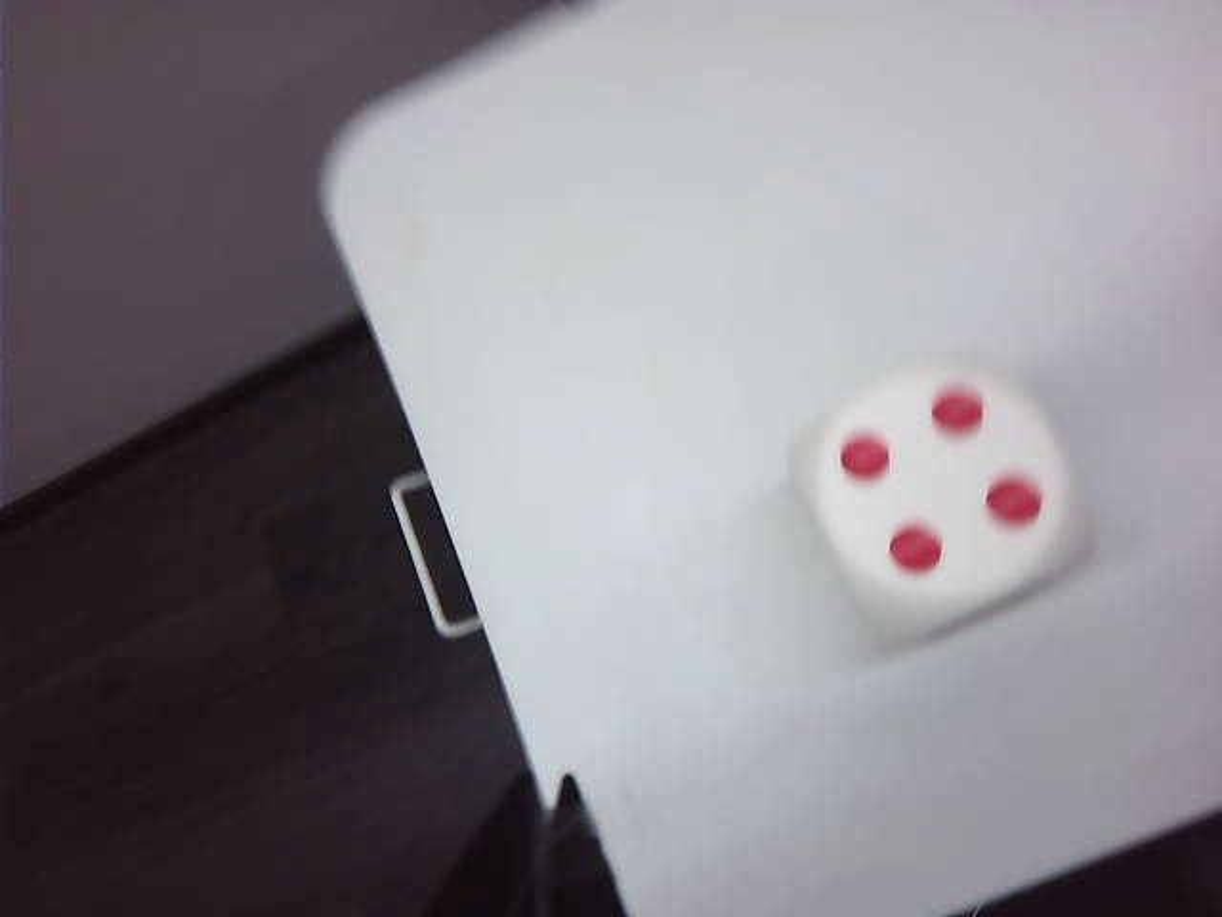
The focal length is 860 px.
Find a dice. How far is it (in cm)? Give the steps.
Position in the image: (942, 495)
Edge pixels: (830, 548), (1062, 436)
Size in pixels = sqrt((1062 - 830)**2 + (548 - 436)**2) = 258 px
Real size ~ 7.8 cm
Distance = focal length * real size / size in pixels = 860 * 7.8 / 258 = 26.0 cm
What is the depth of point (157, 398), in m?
1.243
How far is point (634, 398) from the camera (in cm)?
40.4
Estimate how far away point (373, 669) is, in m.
1.199
